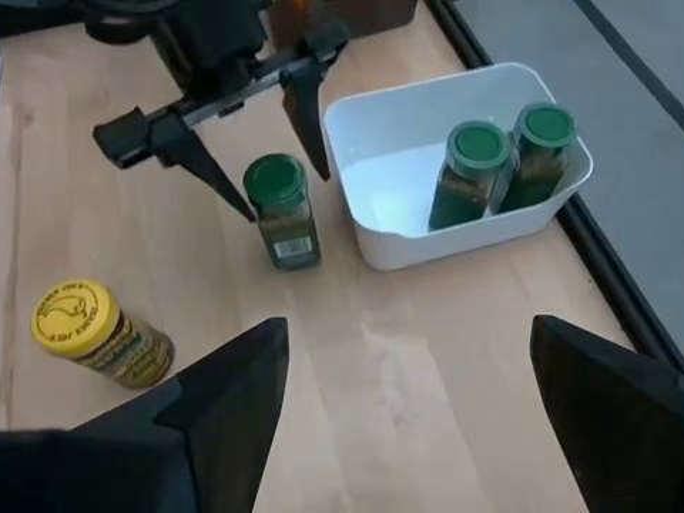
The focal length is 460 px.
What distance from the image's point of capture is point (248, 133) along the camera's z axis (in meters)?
0.492

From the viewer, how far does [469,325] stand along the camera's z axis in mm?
379

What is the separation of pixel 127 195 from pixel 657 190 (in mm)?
1542

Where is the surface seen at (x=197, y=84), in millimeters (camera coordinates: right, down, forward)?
(-92, -110, 300)

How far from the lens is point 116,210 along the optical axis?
0.455 meters

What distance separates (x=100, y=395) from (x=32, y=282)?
5.22 inches

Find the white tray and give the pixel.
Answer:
(398, 228)

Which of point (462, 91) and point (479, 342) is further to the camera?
point (462, 91)

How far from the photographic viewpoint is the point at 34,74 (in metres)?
0.554

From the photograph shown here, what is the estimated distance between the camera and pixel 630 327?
0.360m

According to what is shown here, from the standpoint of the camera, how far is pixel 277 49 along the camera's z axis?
0.549 meters

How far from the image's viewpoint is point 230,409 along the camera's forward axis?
0.072m

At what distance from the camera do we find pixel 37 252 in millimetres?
438

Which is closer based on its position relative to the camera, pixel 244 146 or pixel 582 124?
pixel 244 146

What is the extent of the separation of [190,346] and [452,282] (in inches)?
8.94

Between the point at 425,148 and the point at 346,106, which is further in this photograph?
the point at 425,148

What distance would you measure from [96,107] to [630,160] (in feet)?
5.098

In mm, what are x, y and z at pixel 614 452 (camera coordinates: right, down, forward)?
(45, 33, 74)
